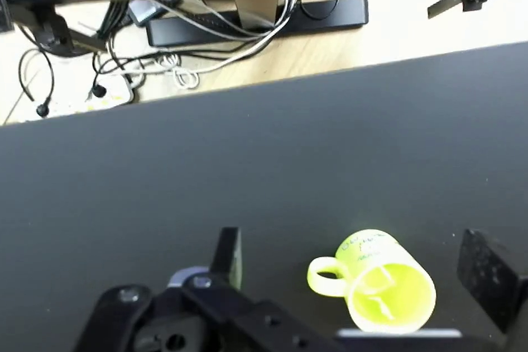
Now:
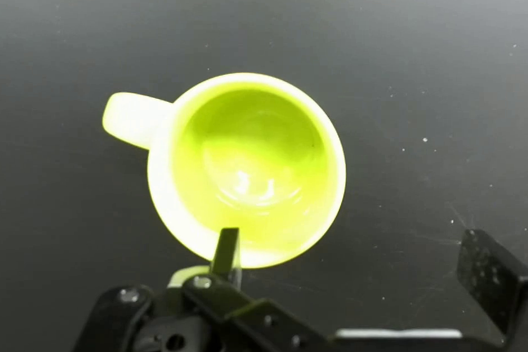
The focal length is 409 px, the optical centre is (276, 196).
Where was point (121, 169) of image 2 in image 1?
[297, 292]
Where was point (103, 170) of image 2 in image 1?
[288, 295]
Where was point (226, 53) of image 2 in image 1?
[341, 220]
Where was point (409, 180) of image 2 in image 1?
[452, 255]
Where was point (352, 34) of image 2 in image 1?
[404, 194]
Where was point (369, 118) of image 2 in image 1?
[423, 231]
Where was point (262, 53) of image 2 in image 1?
[360, 216]
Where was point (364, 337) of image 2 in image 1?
on the gripper
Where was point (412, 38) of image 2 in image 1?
[435, 188]
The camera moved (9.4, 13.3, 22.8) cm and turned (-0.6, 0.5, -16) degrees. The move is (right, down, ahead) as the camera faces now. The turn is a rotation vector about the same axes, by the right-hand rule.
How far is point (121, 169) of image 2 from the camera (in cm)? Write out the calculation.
Match in image 1: (297, 292)
Lens distortion: small
Without the rotation = (297, 292) rotated by (0.6, -0.5, 16) degrees = (267, 289)
Disparity in x = 267 - 121 = 146 px
Pixels from centre = 267 - 276 = -9 px
Depth = (focal length * move right - pixels from centre * move ahead) / disparity = (409 * 9.4 - (-9) * 22.8) / 146 = (3844.6 - (-205.2)) / 146 = 4049.8 / 146 = 27.7 cm
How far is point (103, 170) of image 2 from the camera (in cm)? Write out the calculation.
Match in image 1: (288, 295)
Lens distortion: small
Without the rotation = (288, 295) rotated by (0.6, -0.5, 16) degrees = (257, 290)
Disparity in x = 257 - 103 = 154 px
Pixels from centre = 257 - 276 = -19 px
Depth = (focal length * move right - pixels from centre * move ahead) / disparity = (409 * 9.4 - (-19) * 22.8) / 154 = (3844.6 - (-433.2)) / 154 = 4277.8 / 154 = 27.8 cm
